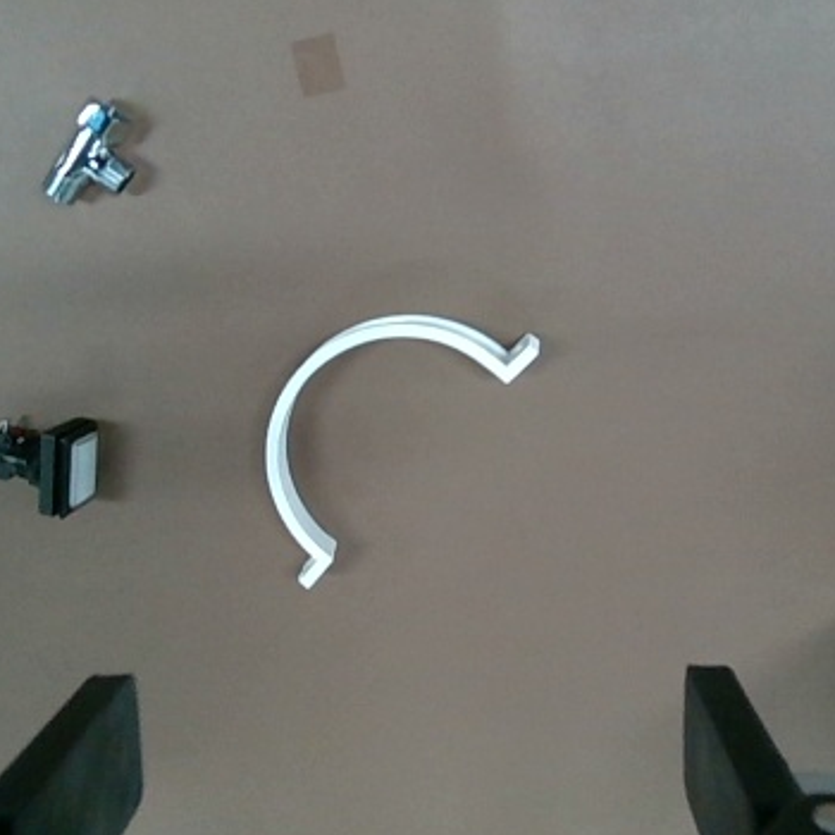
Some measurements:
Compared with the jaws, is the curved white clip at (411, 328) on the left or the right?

left

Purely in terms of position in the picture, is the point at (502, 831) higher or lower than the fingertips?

lower

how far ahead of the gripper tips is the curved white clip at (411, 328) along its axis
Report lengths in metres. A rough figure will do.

0.36 m

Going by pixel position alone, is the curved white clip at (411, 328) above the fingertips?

yes

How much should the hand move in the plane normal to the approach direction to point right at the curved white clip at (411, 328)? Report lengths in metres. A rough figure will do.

0.03 m to the left; 0.04 m up

